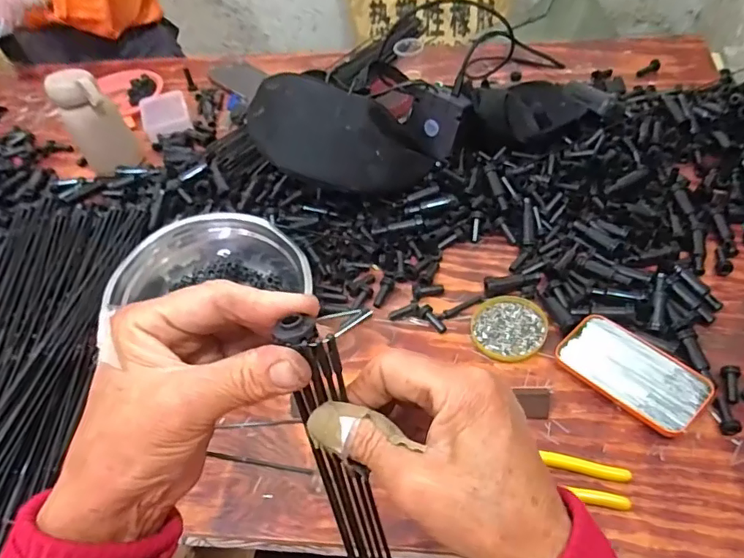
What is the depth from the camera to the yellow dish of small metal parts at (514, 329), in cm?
58.9
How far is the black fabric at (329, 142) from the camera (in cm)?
67.0
